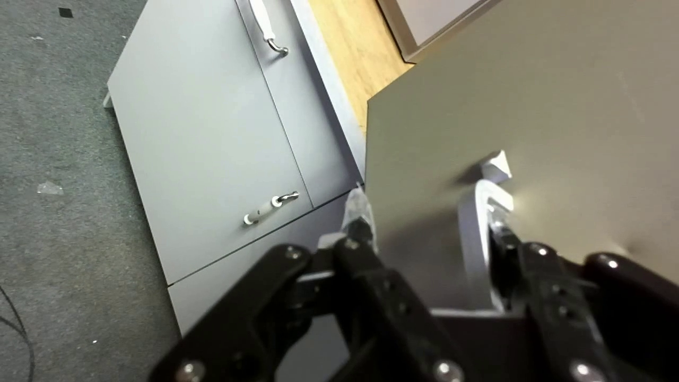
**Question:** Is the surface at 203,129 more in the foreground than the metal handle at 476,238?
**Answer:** No.

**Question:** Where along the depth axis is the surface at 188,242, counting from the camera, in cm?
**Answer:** 96.8 cm.

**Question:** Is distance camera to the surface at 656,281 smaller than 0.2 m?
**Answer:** Yes.

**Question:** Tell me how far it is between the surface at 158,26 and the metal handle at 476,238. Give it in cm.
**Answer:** 98.8 cm.

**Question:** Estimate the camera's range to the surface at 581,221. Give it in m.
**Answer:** 0.135 m.

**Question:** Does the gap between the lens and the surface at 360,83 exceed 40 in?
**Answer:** No.

